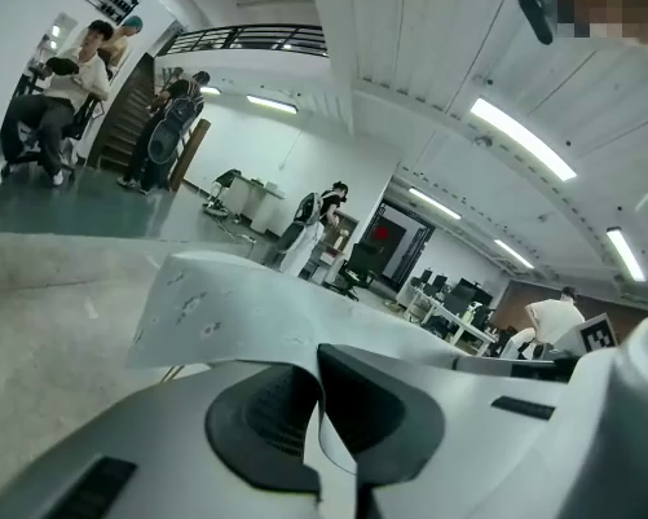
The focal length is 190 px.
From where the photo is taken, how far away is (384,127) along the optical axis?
2.83m

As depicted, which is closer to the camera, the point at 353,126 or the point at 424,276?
the point at 353,126

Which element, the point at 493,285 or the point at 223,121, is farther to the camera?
the point at 493,285

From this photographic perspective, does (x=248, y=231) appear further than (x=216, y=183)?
No

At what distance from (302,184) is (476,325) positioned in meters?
3.93

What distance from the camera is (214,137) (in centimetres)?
378.0

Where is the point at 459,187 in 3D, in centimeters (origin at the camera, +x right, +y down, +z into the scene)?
(266.6, -138.7, 326.6)

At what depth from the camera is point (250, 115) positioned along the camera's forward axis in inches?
142.28

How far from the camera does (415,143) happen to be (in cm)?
280.6

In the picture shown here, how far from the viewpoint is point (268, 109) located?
11.639 feet

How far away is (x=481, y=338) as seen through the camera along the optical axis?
222.8 cm

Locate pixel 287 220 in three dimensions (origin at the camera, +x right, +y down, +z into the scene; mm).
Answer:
(-684, -737, 3602)

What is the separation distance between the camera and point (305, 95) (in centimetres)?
284.3

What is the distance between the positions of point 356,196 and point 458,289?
2.43 meters

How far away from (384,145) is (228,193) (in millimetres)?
3069

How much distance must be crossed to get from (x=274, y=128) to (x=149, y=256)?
12.234 feet

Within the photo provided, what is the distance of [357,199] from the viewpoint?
3.40 metres

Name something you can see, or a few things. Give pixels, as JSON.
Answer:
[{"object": "cloth", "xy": [238, 311]}]
